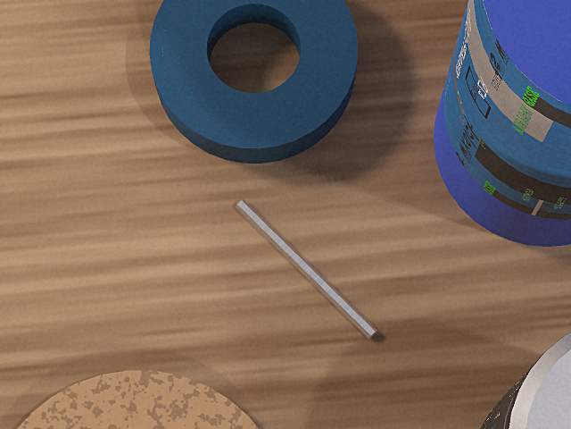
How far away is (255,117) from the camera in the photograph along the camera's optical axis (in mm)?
569

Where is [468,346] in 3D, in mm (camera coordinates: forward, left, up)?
(570, -62, -44)

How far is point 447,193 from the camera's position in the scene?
0.58 m

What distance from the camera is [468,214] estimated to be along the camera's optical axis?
579mm

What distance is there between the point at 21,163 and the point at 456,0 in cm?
16.3

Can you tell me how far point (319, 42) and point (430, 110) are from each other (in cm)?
4.7

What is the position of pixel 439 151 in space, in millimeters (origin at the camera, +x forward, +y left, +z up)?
(573, -52, 21)

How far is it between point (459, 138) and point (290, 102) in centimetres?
6.8

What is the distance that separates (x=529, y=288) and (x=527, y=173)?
83 mm

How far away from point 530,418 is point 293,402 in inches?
5.05

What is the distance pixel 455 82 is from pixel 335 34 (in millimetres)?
76

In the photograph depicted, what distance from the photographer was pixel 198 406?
1.841 feet

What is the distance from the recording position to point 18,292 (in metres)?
0.57

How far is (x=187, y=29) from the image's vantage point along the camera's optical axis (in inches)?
22.69

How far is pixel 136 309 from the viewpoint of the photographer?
573 mm

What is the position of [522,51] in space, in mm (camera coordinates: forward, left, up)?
(424, -59, 41)

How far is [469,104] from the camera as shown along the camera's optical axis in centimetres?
49.7

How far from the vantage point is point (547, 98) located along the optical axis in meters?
0.44
